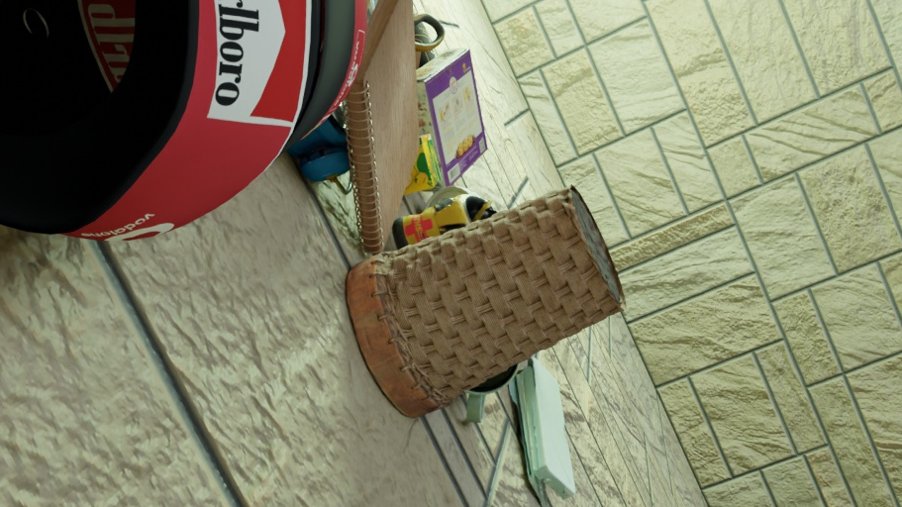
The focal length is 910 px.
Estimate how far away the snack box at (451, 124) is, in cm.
117.8
